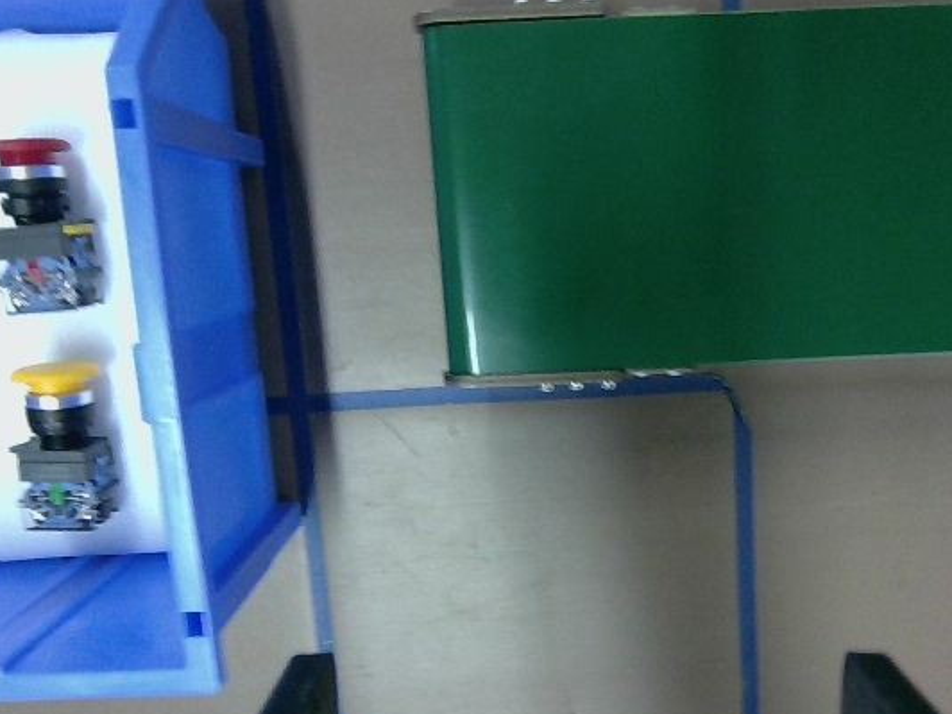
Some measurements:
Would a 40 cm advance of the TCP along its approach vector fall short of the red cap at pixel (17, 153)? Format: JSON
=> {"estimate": false}
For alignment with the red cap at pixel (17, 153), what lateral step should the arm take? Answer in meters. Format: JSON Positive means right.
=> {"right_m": -0.243}
